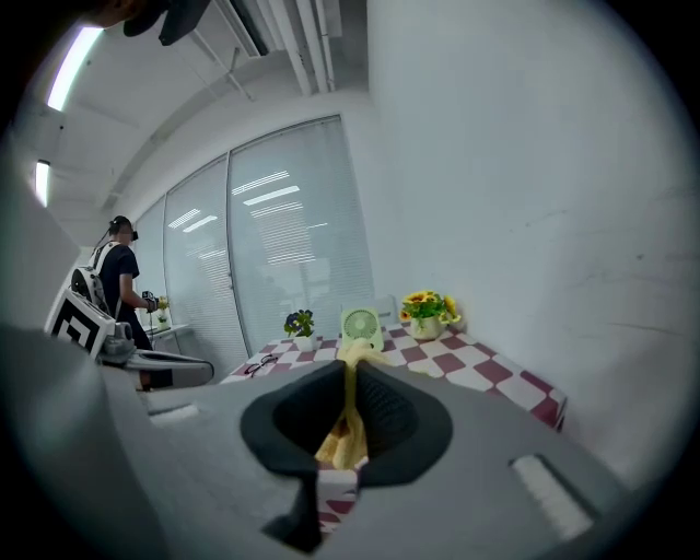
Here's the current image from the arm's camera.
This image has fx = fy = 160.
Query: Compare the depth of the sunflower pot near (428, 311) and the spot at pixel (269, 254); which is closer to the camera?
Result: sunflower pot near (428, 311)
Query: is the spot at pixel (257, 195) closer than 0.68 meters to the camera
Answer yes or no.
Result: No
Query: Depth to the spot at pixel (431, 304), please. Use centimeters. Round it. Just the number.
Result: 50
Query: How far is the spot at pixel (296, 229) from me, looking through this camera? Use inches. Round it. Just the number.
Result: 44
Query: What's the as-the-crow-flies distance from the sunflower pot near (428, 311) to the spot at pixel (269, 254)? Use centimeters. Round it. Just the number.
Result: 110
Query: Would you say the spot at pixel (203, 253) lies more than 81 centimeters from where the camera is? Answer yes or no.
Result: Yes
